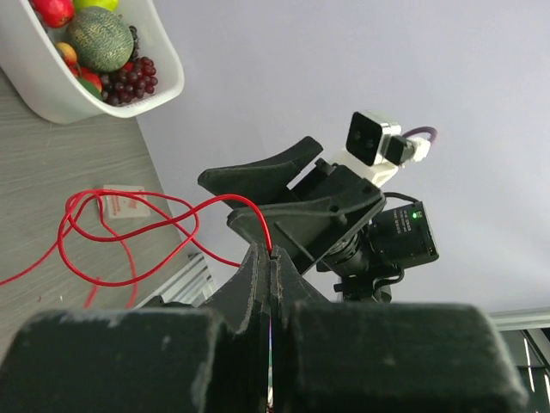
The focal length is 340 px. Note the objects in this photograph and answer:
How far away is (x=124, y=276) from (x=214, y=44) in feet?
1.814

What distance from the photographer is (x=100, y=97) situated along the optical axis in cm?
60.6

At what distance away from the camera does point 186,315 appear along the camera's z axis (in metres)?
0.034

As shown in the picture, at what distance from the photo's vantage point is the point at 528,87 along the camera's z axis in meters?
0.617

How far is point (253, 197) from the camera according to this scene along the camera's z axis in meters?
0.310

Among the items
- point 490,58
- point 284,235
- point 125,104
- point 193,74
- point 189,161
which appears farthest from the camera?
point 189,161

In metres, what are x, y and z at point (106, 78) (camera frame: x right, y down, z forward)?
(-0.337, -0.257, 0.664)

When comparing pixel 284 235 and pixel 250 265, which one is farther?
pixel 284 235

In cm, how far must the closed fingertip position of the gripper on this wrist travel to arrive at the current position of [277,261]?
3.1

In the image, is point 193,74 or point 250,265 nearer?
point 250,265

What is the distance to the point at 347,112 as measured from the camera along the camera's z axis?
2.384 ft

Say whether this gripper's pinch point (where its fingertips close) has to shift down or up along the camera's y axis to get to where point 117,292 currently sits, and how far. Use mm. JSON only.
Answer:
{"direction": "down", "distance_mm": 149}

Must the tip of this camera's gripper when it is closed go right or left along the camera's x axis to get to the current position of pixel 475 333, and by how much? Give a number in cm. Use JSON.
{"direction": "right", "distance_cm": 2.3}

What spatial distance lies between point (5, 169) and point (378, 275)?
572 millimetres

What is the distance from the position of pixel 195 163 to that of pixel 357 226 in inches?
26.52

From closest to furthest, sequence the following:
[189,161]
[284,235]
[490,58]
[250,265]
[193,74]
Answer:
1. [250,265]
2. [284,235]
3. [490,58]
4. [193,74]
5. [189,161]

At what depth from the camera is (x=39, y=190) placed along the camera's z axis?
0.562 m

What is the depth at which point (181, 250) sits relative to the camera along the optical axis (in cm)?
88.2

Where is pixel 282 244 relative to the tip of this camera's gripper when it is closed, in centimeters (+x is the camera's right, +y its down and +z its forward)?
(0.8, 1.0, 11.3)

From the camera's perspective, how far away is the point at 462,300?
0.761 metres

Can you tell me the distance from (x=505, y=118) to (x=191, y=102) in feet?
2.245

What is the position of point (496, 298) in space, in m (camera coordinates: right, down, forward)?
(0.486, 0.198, 0.737)

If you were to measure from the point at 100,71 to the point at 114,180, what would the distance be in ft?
0.715

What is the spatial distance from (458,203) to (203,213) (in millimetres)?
621

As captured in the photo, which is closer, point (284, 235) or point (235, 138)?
point (284, 235)

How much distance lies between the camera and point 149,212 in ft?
2.610

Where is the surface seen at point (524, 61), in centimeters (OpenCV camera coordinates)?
(45.4, -26.7, 60.9)
